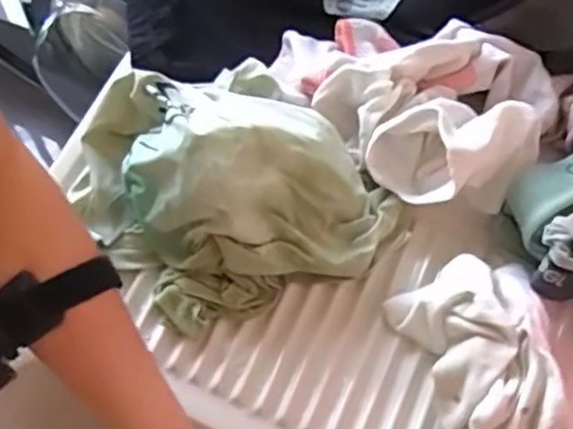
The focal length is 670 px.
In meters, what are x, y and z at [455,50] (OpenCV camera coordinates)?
(0.120, -0.117, 0.498)

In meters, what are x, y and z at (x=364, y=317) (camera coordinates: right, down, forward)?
(0.057, 0.076, 0.495)

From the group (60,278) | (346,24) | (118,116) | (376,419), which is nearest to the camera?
(60,278)

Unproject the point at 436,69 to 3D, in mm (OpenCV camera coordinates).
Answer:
(109, -106, 508)

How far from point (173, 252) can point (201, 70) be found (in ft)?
0.521

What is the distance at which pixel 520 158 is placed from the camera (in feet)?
1.643

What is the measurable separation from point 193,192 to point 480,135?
20.2 cm

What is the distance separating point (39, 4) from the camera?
1.205 metres

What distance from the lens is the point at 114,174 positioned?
499 mm

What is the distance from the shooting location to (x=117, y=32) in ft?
4.032

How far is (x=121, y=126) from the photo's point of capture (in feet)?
1.648

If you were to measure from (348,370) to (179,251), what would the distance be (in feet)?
0.476

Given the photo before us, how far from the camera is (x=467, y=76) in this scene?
1.694 feet

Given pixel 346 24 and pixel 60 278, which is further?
pixel 346 24

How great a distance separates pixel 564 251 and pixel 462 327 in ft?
0.259

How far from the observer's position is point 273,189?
0.460m

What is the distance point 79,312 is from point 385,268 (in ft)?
0.772

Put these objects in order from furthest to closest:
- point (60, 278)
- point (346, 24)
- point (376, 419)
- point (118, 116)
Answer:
point (346, 24)
point (118, 116)
point (376, 419)
point (60, 278)

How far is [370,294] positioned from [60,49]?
40.06 inches

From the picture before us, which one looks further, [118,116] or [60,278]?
[118,116]

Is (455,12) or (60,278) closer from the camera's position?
(60,278)

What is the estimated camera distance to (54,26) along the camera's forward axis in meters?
1.250

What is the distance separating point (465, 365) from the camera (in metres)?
0.436
